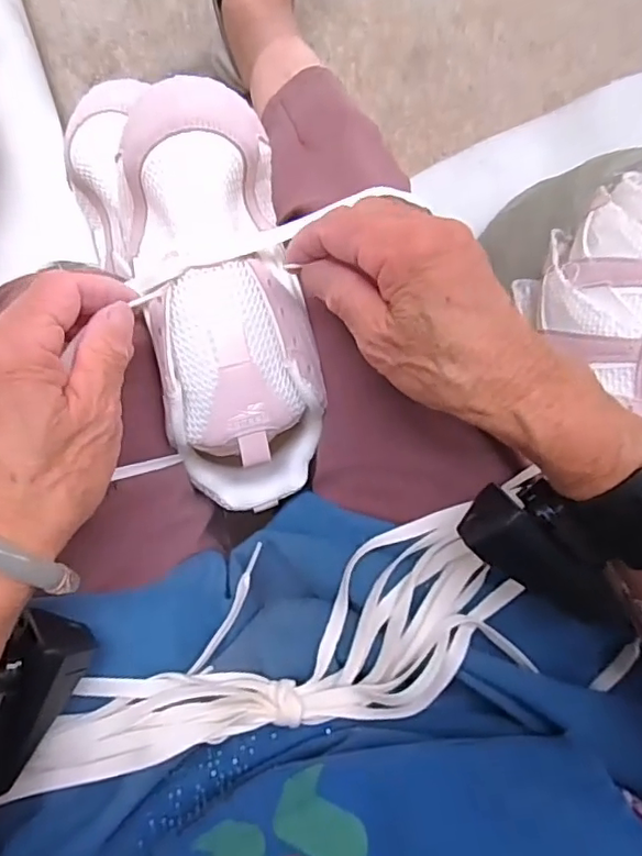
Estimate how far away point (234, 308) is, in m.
0.300
